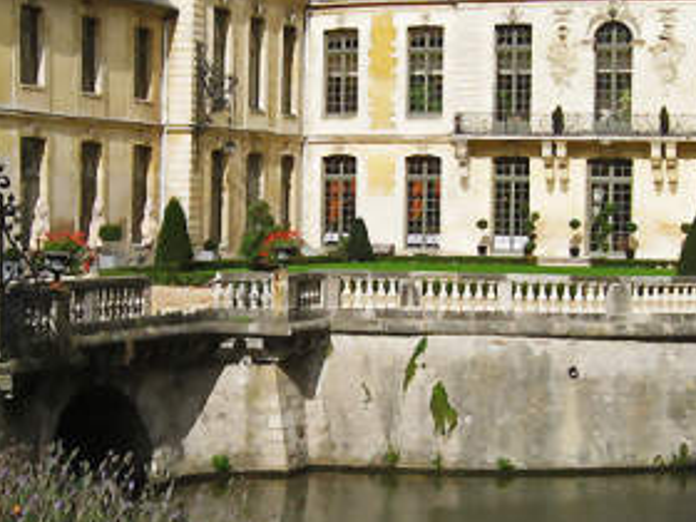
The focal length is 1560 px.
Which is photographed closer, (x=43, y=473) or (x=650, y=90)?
(x=43, y=473)

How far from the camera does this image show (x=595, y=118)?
32388 mm

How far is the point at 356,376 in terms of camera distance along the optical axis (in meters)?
20.7

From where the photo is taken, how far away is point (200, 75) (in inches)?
1185

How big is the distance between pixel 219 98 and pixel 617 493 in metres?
14.6

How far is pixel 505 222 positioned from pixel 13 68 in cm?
1199

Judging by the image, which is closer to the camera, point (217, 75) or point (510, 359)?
point (510, 359)

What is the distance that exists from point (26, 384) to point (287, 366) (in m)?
5.18

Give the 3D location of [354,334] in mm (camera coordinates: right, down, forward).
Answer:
(82, 965, 20630)

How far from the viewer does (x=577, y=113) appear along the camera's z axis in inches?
1282

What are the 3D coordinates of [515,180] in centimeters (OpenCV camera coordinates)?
(358, -173, 3328)

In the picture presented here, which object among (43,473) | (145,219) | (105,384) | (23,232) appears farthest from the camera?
(145,219)

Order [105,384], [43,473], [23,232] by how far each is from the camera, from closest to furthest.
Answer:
[43,473]
[105,384]
[23,232]

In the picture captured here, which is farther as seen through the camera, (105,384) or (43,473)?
(105,384)

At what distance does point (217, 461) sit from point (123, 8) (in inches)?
449

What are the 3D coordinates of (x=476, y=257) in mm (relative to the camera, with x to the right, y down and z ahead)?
(2672, -80, 32585)

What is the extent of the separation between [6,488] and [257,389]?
14.3 metres

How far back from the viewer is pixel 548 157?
107 feet

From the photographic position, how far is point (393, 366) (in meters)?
20.6

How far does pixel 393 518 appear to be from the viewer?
59.2ft

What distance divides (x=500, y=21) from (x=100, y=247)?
10.4 metres

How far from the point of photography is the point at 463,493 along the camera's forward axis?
19.3 meters

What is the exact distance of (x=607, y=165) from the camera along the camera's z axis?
32601mm
